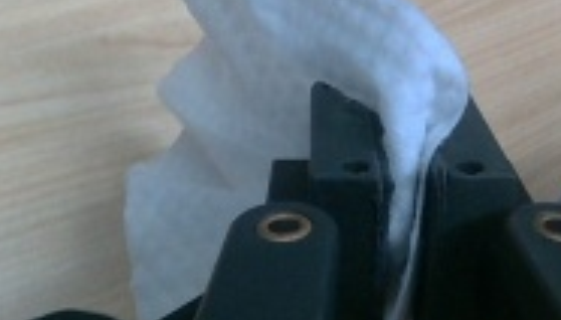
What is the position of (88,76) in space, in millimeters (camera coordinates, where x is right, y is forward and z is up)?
(-50, 173, 22)

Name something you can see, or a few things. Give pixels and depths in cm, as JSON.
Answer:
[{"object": "white wipe", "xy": [288, 64], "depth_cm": 9.8}]

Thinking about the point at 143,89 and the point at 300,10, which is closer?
the point at 300,10

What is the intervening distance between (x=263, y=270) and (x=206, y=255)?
0.05 metres

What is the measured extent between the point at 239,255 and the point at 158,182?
0.188 feet

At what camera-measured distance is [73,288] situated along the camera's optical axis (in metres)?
0.14

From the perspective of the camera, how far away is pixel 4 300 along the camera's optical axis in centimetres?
13.8

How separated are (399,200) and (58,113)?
10.9 centimetres

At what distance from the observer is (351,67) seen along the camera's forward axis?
8.9 centimetres

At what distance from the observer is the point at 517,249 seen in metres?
0.07

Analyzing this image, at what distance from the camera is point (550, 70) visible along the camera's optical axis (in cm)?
22.1

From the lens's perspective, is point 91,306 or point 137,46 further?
point 137,46

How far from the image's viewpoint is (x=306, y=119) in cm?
10.0

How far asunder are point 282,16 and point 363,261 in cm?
3.8

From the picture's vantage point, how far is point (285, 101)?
10.1 cm

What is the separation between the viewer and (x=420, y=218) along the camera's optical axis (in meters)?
0.08

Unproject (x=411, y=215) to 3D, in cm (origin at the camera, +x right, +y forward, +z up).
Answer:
(1.7, 8.2, -0.7)
